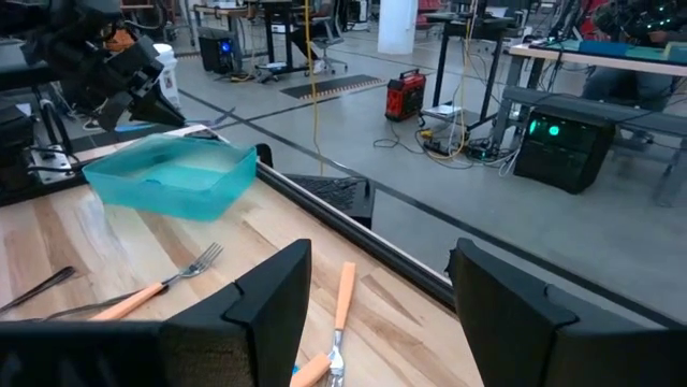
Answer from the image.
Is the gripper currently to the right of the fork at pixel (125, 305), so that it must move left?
yes
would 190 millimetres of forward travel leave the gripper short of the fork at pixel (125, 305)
yes
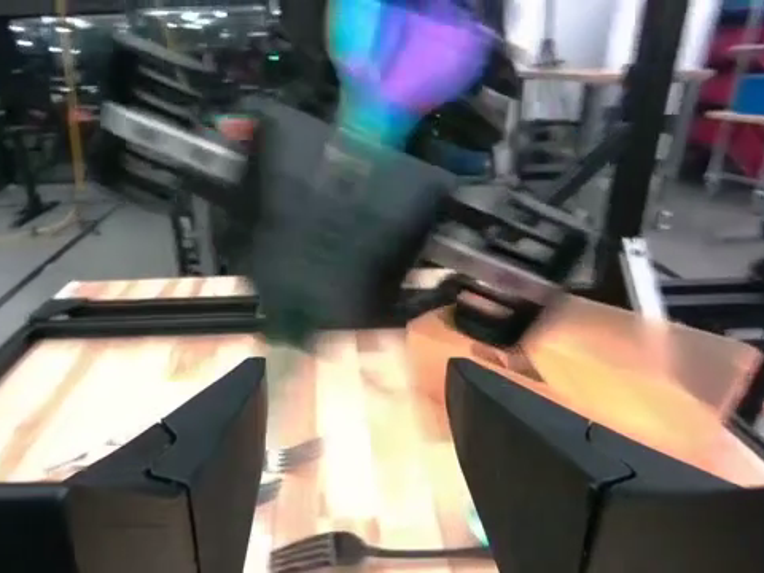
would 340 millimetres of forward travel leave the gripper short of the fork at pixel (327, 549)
no
